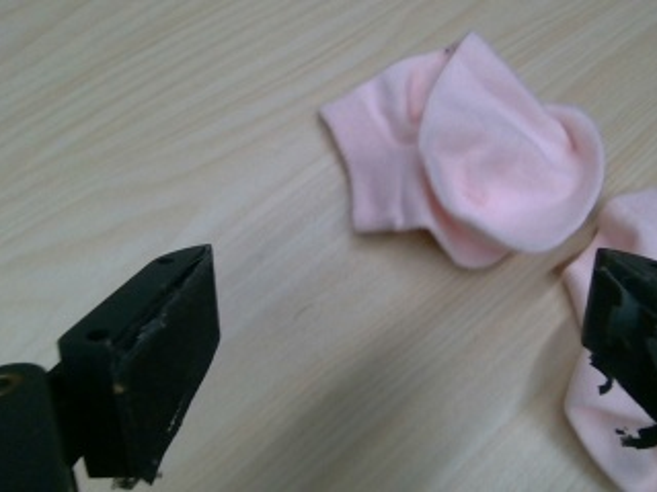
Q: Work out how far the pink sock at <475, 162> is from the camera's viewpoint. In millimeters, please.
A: Looks like 170mm.
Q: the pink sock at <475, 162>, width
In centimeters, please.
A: Close to 9.9cm.
